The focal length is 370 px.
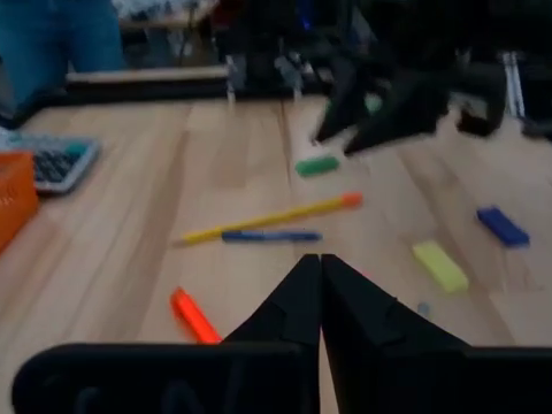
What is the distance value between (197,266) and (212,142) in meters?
0.232

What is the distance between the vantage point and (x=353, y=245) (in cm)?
32.1

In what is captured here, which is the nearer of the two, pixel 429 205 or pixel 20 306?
pixel 20 306

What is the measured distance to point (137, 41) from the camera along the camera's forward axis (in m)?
2.848

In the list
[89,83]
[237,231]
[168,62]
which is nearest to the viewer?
[237,231]

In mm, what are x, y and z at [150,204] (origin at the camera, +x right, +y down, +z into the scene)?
(-128, -3, 386)

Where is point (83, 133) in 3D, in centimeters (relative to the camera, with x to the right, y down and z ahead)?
(-27.1, -10.3, 53.4)

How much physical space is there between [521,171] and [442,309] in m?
0.241

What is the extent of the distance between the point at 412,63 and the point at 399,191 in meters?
0.134

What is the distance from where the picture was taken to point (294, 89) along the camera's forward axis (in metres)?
0.607

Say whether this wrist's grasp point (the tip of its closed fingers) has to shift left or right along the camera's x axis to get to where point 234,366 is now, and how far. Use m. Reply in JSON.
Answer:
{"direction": "left", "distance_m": 0.019}

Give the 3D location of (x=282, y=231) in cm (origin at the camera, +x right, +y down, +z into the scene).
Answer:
(0.6, 2.3, 34.1)

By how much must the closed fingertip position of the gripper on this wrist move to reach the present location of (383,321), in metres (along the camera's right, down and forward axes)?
(0.005, 0.000, -0.044)

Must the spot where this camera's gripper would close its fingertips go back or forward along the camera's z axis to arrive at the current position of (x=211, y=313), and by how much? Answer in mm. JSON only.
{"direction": "forward", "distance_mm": 161}

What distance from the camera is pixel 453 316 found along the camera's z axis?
25.6 cm

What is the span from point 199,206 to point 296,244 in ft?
0.371

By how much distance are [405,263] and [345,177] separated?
140 mm

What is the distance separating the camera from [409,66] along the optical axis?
29.9 cm

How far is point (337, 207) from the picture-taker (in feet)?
1.204

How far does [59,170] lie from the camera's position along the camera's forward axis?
0.419 metres

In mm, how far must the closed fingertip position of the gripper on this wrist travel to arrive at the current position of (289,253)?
209

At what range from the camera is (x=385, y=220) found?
0.347 m

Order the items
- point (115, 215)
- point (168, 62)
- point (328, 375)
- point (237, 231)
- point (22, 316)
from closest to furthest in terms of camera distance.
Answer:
point (328, 375), point (22, 316), point (237, 231), point (115, 215), point (168, 62)

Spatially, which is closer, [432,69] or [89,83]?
[432,69]

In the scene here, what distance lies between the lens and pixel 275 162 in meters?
0.445

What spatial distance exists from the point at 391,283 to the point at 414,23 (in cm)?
20.3

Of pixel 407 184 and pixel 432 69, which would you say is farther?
pixel 407 184
